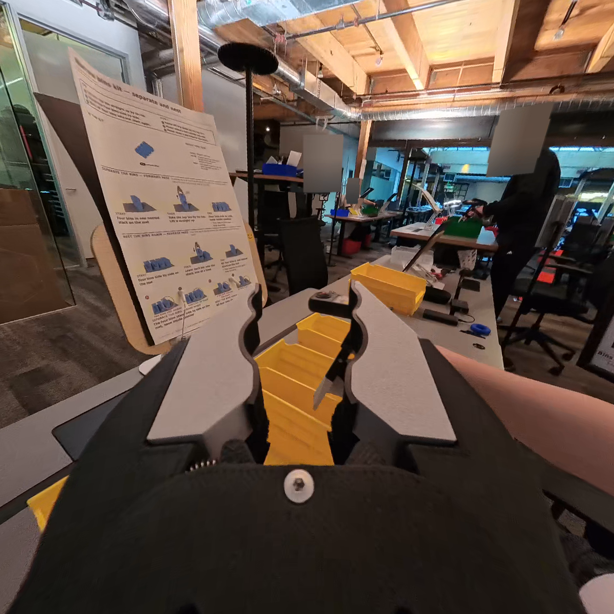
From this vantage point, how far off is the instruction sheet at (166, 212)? 0.47m.
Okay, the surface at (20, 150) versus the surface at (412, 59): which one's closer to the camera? The surface at (20, 150).
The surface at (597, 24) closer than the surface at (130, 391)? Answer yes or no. No.
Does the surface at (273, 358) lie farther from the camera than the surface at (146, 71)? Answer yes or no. No.
